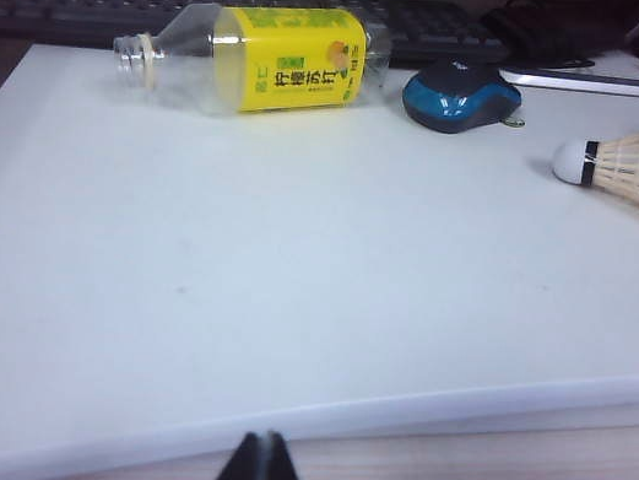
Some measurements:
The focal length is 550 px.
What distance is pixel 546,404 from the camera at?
0.222 m.
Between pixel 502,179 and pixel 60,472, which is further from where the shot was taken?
Pixel 502,179.
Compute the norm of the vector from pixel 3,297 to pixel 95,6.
0.292 m.
